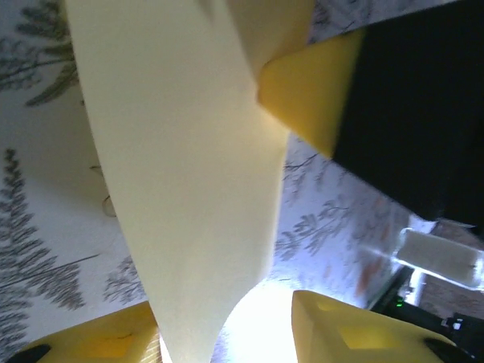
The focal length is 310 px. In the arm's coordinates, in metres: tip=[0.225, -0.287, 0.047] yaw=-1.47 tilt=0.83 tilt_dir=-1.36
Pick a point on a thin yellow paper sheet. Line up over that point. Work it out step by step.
Thin yellow paper sheet: at (190, 150)
Where the gripper would land: (172, 267)
Error right in the image ~ 0.011 m
Error up in the image ~ 0.042 m
Image right, in the arm's axes = (cos(yaw), sin(yaw)) = (cos(-1.47), sin(-1.47)) = (0.101, -0.995)
Image up, in the arm's axes = (-sin(yaw), cos(yaw)) = (0.995, 0.101)
Move = error right * image right + error up * image up = 0.011 * (0.101, -0.995) + 0.042 * (0.995, 0.101) = (0.043, -0.007) m
Goal = tip + move = (0.225, -0.287) + (0.043, -0.007) = (0.268, -0.294) m
Length of the move = sqrt(0.043**2 + (-0.007)**2) = 0.044 m
Already lined up (within 0.02 m)? 0.044 >= 0.02, so no
